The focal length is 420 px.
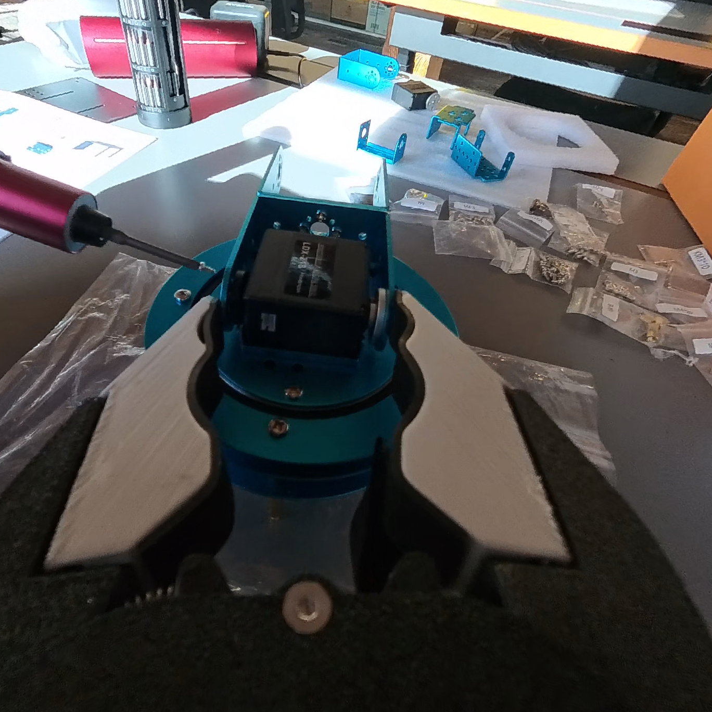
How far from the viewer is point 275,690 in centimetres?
4.6

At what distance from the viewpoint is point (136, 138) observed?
1.264ft

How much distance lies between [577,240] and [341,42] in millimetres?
3956

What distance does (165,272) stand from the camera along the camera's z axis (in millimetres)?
271

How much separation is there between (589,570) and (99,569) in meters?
0.07

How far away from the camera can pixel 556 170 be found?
455mm

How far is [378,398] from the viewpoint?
0.14 metres

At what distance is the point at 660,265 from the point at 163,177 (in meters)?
0.42

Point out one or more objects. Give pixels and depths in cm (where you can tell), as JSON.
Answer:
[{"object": "instruction sheet", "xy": [29, 110], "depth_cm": 38.2}, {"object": "black servo", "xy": [310, 288], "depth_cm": 13.5}, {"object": "clear plastic bag", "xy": [29, 391]}, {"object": "red case", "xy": [213, 48], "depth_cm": 48.0}, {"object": "blue bracket", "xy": [320, 207], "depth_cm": 17.0}, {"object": "black bit holder", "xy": [148, 2], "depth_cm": 33.4}]

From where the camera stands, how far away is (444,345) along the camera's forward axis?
0.11 m

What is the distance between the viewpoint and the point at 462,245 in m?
0.34

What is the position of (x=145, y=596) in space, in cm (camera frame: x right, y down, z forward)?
(-3.3, 3.7, 6.4)

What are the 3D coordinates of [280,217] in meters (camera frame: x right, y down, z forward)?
(-0.033, -0.058, 0.171)

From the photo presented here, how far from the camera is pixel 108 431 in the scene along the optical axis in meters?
0.08
